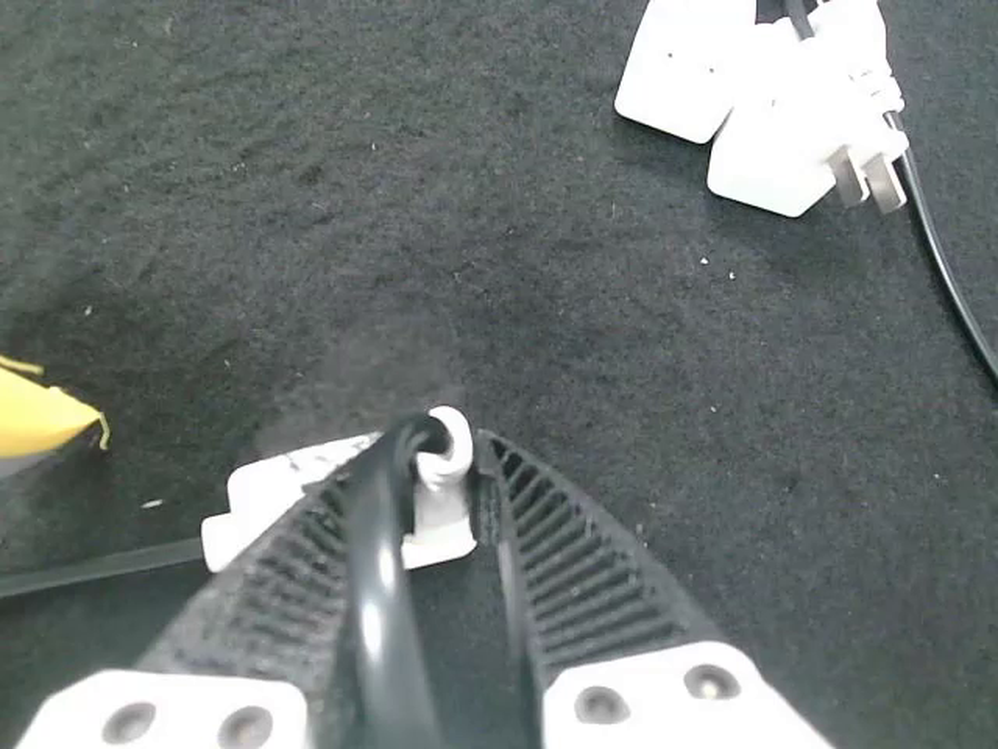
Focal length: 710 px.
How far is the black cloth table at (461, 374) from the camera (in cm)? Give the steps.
Real size ≈ 24.2 cm
Edges: (46, 374), (981, 374)
Apparent size = 981 - 46 = 935 px
Depth = focal length * real size / apparent size = 710 * 24.2 / 935 = 18.4 cm
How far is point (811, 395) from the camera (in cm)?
18.9
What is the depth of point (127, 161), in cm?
18.3
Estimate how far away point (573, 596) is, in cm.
9.2
